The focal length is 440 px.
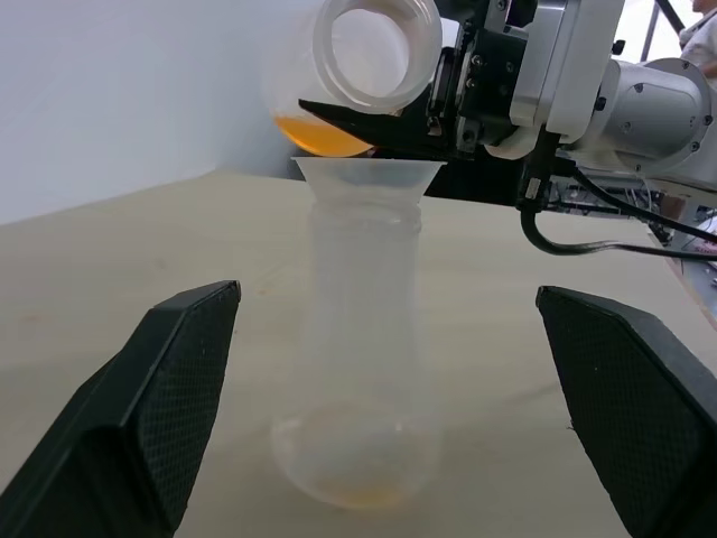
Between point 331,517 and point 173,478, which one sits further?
point 331,517

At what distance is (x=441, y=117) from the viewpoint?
0.21m

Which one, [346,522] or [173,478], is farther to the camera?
[346,522]

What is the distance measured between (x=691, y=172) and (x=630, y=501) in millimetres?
228

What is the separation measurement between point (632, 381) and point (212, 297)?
75mm

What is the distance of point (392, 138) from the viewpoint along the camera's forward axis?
220 mm

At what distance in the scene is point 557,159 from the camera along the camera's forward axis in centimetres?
20.6

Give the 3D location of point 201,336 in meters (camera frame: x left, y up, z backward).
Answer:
(0.028, -0.012, -0.078)

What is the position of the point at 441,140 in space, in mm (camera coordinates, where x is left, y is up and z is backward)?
(-41, 65, -219)

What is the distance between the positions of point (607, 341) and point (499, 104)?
0.15 metres

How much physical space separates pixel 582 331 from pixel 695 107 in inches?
8.03

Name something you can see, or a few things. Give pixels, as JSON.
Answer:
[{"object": "funnel", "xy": [369, 178]}, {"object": "bottle", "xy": [356, 371]}]

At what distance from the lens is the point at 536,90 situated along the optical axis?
0.18 m

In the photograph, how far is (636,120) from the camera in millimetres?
215

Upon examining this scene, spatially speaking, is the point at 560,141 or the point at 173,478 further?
the point at 560,141

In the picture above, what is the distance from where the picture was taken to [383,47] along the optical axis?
203 mm

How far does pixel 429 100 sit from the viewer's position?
0.21 m

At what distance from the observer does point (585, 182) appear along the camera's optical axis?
23.7 cm
